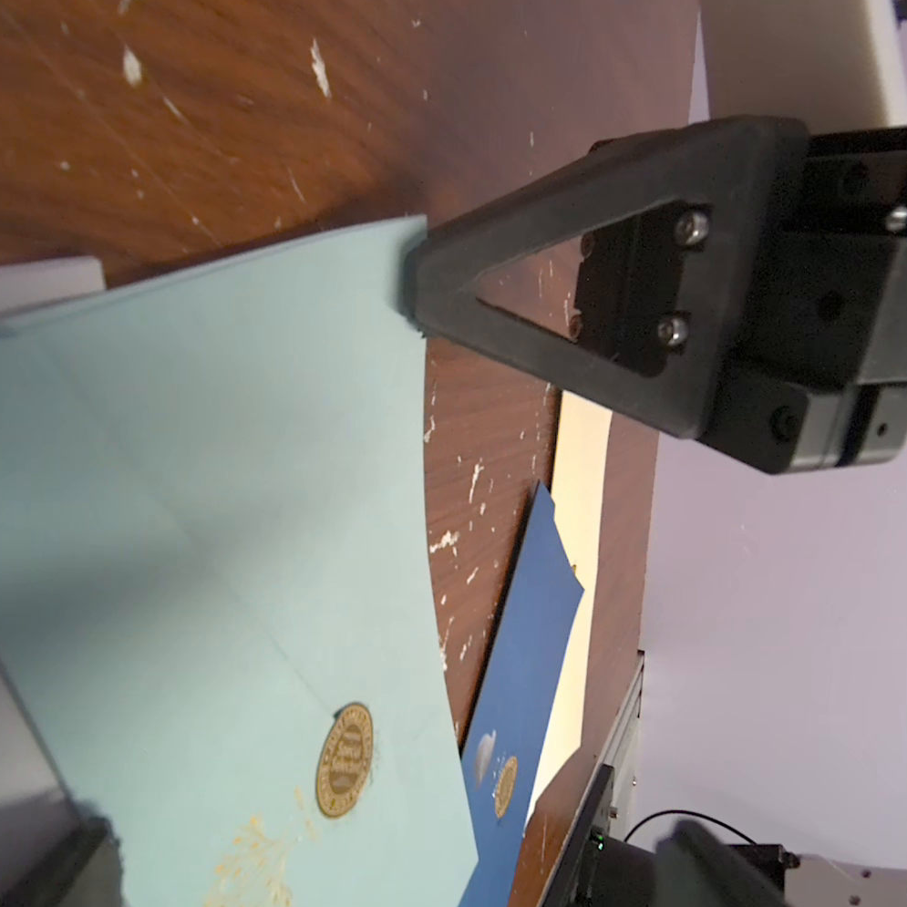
Prompt: In the picture, if the light teal envelope slid a little to the right, would the sideways gap between the light teal envelope and the gold seal widen?
Response: no

Prompt: A point further along the ray from the gold seal past the light teal envelope lies on which side of the light teal envelope, left or right?
Response: left

Prompt: If y coordinates were measured upward from the bottom edge of the photo, which of the light teal envelope or the gold seal would have the smaller y?
Response: the gold seal

Prompt: If the two objects were actually the same size, which would look bigger in the image, the gold seal or the light teal envelope?
Response: the light teal envelope

Prompt: Does the gold seal fail to be nearer the camera than the light teal envelope?
Response: yes

